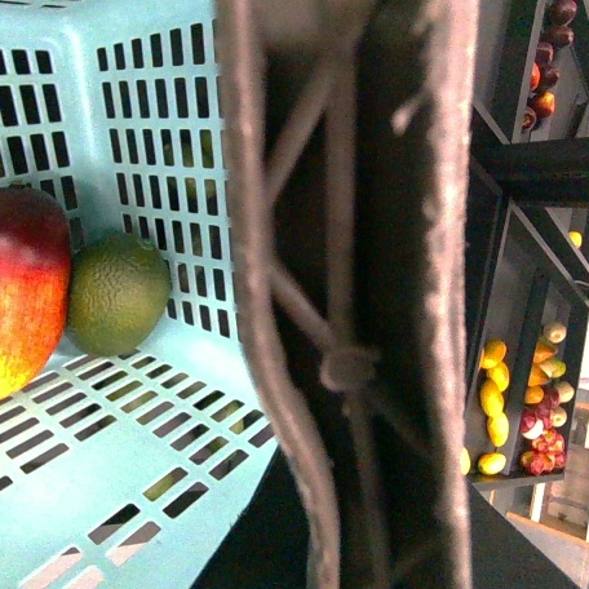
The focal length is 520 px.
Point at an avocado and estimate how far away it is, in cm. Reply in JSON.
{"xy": [120, 293], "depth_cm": 27.9}
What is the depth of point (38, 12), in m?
0.27
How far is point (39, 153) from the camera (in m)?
0.29
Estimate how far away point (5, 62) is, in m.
0.27
